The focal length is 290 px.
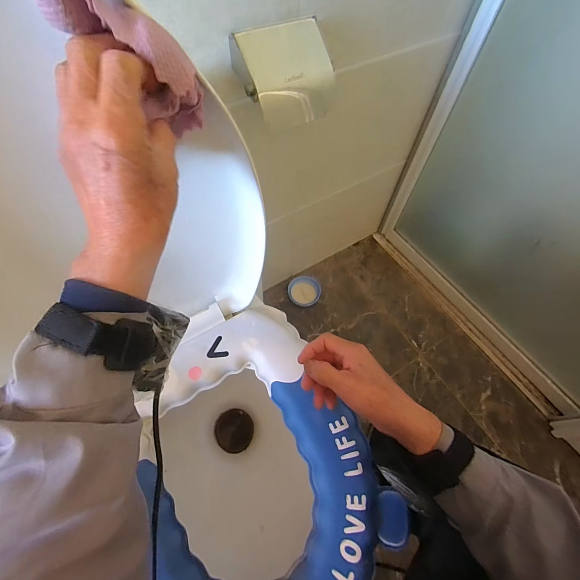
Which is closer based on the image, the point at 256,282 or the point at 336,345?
the point at 336,345

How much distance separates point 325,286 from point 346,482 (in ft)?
2.210

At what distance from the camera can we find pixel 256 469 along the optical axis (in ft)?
1.844

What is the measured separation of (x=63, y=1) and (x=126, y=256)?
0.146 m

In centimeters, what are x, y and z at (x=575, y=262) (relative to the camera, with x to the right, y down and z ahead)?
(62.0, -5.9, 63.5)

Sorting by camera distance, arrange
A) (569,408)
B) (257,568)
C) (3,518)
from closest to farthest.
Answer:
(3,518)
(257,568)
(569,408)

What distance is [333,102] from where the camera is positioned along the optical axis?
0.545 meters

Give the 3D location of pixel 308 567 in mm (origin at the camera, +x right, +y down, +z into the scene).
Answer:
(22, 335, 352)

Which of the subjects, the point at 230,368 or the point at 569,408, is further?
the point at 569,408

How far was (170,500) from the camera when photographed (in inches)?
15.44

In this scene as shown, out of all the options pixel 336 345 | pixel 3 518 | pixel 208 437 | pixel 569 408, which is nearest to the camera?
pixel 3 518

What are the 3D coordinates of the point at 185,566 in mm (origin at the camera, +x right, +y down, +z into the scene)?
(-125, 331, 349)

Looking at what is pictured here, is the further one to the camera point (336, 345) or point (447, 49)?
point (447, 49)

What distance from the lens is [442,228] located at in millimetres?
930

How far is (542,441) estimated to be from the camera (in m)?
0.810

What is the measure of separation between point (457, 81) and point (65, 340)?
0.832m

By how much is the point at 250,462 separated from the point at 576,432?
2.845 ft

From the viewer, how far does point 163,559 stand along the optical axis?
1.127ft

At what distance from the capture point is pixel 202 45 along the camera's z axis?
0.374 meters

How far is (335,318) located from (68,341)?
2.685 ft

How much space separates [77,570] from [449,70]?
91.2cm

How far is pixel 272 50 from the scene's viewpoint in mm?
393

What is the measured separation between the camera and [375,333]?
929 mm
